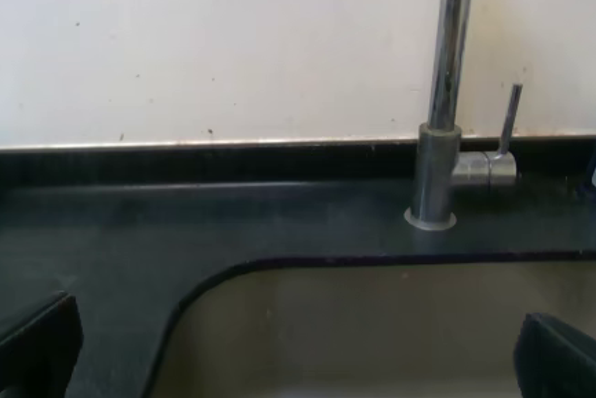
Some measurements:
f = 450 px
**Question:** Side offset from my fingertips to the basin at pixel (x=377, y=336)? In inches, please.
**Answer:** right by 2.3 in

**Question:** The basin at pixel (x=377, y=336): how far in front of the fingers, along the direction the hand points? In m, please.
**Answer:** 0.172 m

